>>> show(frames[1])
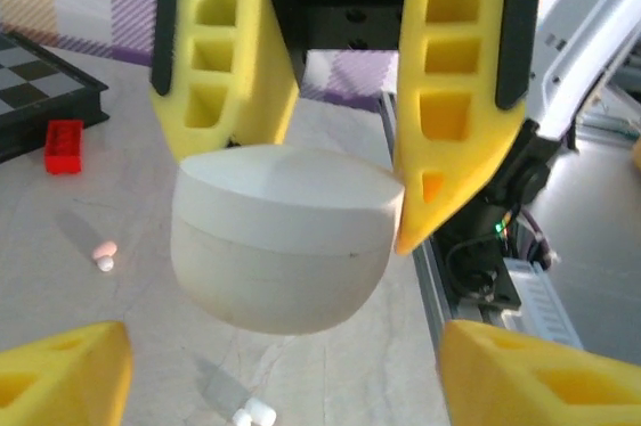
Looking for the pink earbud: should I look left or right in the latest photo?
left
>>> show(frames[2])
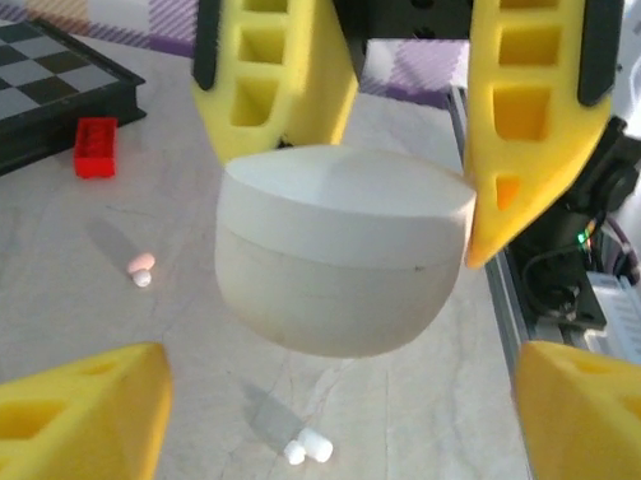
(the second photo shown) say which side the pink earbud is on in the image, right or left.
left
